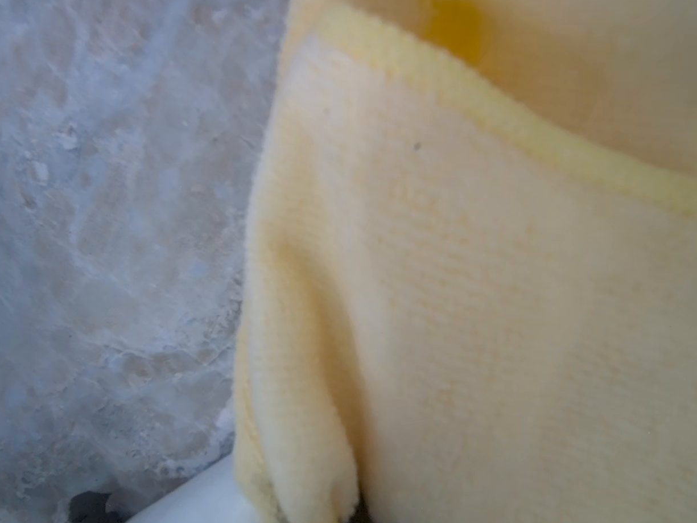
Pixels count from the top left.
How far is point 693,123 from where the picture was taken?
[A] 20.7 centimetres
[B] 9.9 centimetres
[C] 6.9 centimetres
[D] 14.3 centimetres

C

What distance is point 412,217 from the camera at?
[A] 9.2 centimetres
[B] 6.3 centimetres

B

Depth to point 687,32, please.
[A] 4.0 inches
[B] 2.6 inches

B

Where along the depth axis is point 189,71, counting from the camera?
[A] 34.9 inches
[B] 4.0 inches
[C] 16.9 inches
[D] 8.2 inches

B

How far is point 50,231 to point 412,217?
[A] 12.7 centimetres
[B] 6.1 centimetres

A

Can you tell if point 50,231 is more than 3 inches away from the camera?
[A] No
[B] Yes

B

